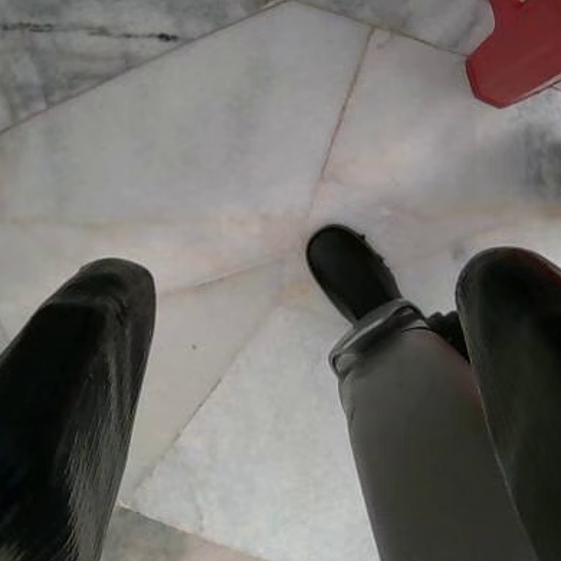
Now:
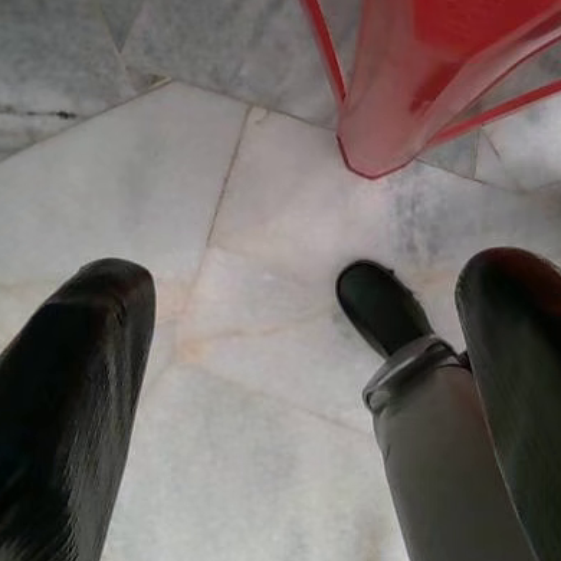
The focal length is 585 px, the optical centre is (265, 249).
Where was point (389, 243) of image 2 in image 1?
[515, 176]
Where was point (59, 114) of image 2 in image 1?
[159, 36]
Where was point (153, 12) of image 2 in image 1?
out of view
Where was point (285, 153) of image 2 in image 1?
[408, 79]
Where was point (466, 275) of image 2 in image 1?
on the gripper
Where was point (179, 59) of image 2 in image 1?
out of view
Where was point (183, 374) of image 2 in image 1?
[291, 317]
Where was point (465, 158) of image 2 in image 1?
out of view
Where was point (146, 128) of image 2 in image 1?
[255, 52]
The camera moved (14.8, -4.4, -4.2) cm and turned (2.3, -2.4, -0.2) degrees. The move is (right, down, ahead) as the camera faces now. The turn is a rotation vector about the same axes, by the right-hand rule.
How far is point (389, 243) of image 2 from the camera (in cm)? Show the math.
In image 1: (515, 176)
Lens distortion: small
With the camera's turn undone = (515, 176) rotated by (-2.3, 2.4, 0.2) degrees = (544, 200)
Disparity in x = 544 - 389 = 155 px
Pixels from centre = 544 - 265 = 279 px
Depth = (focal length × move right - pixels from centre × move ahead) / disparity = (585 × 14.8 - 279 × (-4.2)) / 155 = (8658 - (-1171.8)) / 155 = 9829.8 / 155 = 63.4 cm
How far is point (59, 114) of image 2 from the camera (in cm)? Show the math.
In image 1: (159, 36)
Lens distortion: small
With the camera's turn undone = (159, 36) rotated by (-2.3, 2.4, 0.2) degrees = (186, 63)
Disparity in x = 186 - 59 = 127 px
Pixels from centre = 186 - 265 = -79 px
Depth = (focal length × move right - pixels from centre × move ahead) / disparity = (585 × 14.8 - (-79) × (-4.2)) / 127 = (8658 - 331.8) / 127 = 8326.2 / 127 = 65.6 cm
